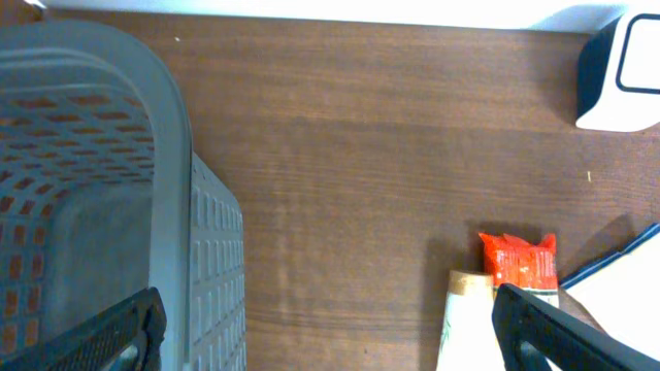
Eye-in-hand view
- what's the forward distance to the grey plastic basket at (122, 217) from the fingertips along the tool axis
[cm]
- 29.7 cm.
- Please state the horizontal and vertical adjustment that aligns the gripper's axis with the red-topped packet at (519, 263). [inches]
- 8.5 in to the right, 6.9 in down.
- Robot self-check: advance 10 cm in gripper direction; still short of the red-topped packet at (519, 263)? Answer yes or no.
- Yes.
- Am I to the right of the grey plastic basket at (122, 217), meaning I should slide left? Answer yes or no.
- Yes.
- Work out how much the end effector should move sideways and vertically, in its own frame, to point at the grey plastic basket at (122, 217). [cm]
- 27.1 cm to the left, 15.4 cm down.
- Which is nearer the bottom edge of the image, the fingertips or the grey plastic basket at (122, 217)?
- The fingertips.
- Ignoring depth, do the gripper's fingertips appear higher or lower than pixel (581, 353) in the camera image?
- Higher.
